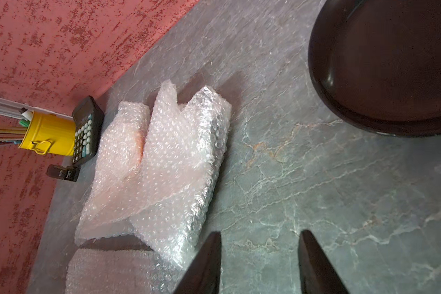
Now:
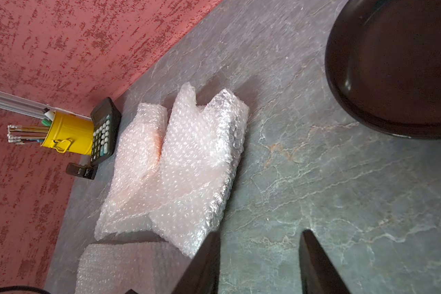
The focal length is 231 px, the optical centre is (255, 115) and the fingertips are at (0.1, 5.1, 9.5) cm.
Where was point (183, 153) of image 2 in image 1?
[164, 154]
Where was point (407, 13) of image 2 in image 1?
[390, 6]
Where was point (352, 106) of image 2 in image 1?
[334, 103]
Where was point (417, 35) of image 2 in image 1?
[401, 29]
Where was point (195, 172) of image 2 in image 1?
[176, 173]
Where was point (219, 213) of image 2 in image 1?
[200, 216]
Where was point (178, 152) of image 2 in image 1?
[159, 153]
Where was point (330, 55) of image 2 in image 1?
[313, 50]
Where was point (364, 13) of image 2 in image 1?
[347, 6]
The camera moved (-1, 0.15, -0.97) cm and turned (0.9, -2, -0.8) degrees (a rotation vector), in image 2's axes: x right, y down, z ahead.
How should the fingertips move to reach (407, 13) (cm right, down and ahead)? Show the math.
Same point in image 1: (390, 6)
Lens distortion: small
With the camera's turn undone = (390, 6) rotated by (-0.9, 2, 0.8) degrees = (402, 10)
Parallax in x = 402 − 407 = -5 px, too small to triangulate
Depth by eye ≈ 18.8 cm
Right of the camera ≈ 12.5 cm
Down from the camera ≈ -7.7 cm
From the fingertips = (right, down, depth) − fingertips = (12.5, -7.7, 18.8) − (0.1, 5.1, 9.5) = (12.4, -12.8, 9.3) cm
Is that point where the fingertips would close? no
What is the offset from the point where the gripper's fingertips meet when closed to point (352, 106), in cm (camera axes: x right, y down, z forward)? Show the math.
Same point in image 1: (334, 103)
Lens distortion: small
With the camera's turn undone = (334, 103) rotated by (-0.9, 2, 0.8) degrees = (343, 108)
Parallax in x = 343 − 352 = -9 px, too small to triangulate
Depth by eye ≈ 18.4 cm
Right of the camera = (x − centre x) × depth / focal length = (352 − 255) × 18.4 / 231 = 7.7 cm
Down from the camera = (y − centre y) × depth / focal length = (106 − 115) × 18.4 / 231 = -0.7 cm
From the fingertips = (right, down, depth) − fingertips = (7.7, -0.7, 18.4) − (0.1, 5.1, 9.5) = (7.6, -5.8, 8.9) cm
Is that point where the fingertips would close? no
